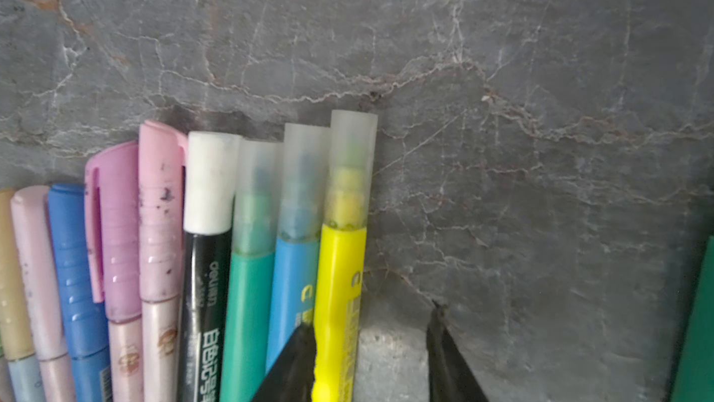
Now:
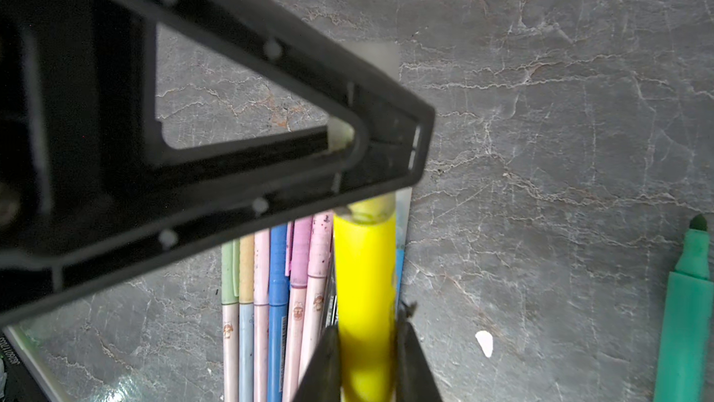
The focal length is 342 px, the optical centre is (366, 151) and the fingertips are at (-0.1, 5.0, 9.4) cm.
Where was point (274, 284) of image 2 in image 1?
[73, 321]
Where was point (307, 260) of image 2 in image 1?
[135, 273]
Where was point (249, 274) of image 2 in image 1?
[17, 307]
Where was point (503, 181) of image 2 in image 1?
[481, 110]
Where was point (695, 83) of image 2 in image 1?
out of view
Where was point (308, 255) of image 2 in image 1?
[137, 264]
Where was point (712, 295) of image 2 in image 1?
out of view
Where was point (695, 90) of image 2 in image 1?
out of view
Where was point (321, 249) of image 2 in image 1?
[163, 250]
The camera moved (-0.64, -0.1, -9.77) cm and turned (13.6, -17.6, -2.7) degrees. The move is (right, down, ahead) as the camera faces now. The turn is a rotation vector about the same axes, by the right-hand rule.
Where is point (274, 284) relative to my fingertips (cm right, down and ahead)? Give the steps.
In image 1: (73, 321)
Lens distortion: small
Corrected for the turn = (73, 321) rotated by (-13.6, 17.6, 2.7) degrees = (187, 378)
Parallax in y = 378 - 284 = 94 px
Pixels from centre = 378 - 151 = 227 px
Depth = (focal length × move down - pixels from centre × move ahead) / parallax = (342 × (-0.1) - 227 × (-9.77)) / 94 = (-34.2 - (-2217.79)) / 94 = 2183.59 / 94 = 23.2 cm
Right of the camera ≈ -6.3 cm
Down from the camera ≈ 8.5 cm
Offset = (right, down, depth) - fingertips = (-6.3, 8.5, 23.2) - (-0.1, 5.0, 9.4) = (-6.2, 3.5, 13.8) cm
Is that point where the fingertips would close? no
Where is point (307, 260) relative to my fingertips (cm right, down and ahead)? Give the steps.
In image 1: (135, 273)
Lens distortion: small
Corrected for the turn = (135, 273) rotated by (-13.6, 17.6, 2.7) degrees = (243, 339)
Parallax in y = 339 - 260 = 79 px
Pixels from centre = 339 - 151 = 188 px
Depth = (focal length × move down - pixels from centre × move ahead) / parallax = (342 × (-0.1) - 188 × (-9.77)) / 79 = (-34.2 - (-1836.76)) / 79 = 1802.56 / 79 = 22.8 cm
Right of the camera ≈ -4.0 cm
Down from the camera ≈ 6.9 cm
Offset = (right, down, depth) - fingertips = (-4.0, 6.9, 22.8) - (-0.1, 5.0, 9.4) = (-3.9, 1.9, 13.4) cm
Is that point where the fingertips would close? no
